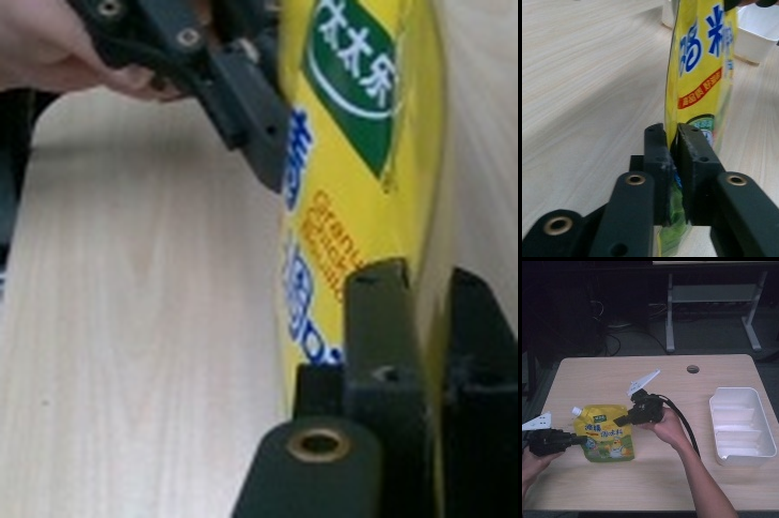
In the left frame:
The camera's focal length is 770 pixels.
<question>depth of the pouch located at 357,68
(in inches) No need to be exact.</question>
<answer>4</answer>
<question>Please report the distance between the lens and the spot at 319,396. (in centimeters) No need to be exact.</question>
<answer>9</answer>
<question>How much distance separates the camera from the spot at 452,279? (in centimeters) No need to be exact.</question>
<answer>11</answer>
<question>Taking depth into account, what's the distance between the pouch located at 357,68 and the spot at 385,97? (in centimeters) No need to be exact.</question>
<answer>1</answer>
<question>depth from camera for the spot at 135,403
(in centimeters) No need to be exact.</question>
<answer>29</answer>
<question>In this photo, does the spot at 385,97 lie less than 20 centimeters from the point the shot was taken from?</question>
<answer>Yes</answer>
